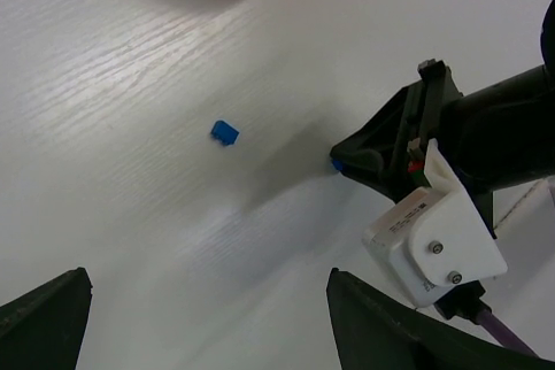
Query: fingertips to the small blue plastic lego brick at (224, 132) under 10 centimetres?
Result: nope
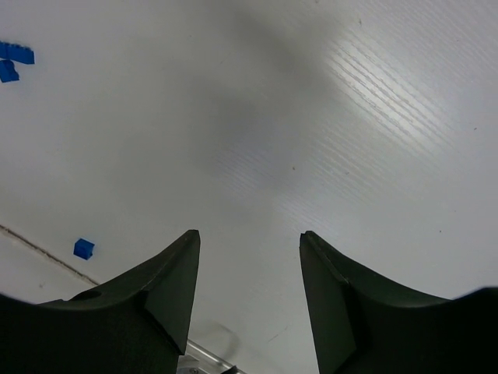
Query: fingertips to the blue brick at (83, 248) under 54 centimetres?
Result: yep
